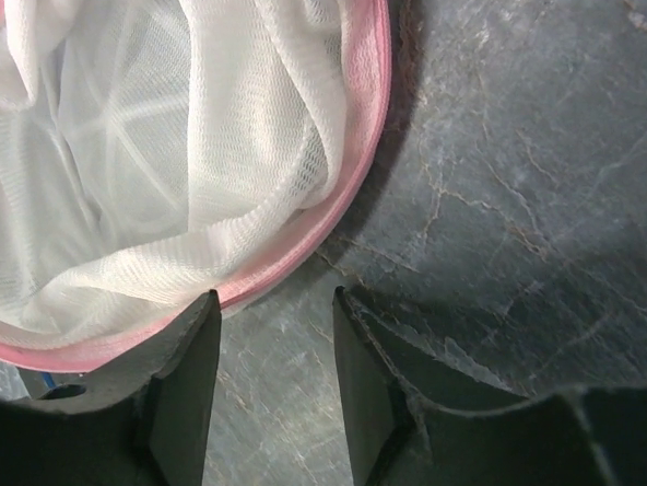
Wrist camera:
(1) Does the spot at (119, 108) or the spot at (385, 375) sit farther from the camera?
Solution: the spot at (119, 108)
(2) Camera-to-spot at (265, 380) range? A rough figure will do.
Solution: 0.19 meters
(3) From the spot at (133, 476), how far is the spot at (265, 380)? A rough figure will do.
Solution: 0.13 meters
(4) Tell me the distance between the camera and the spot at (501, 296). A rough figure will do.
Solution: 0.12 meters
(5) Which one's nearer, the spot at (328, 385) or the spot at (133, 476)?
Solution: the spot at (133, 476)
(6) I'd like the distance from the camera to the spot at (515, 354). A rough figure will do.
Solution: 0.13 meters
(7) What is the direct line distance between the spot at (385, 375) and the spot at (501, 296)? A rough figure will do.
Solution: 0.05 meters
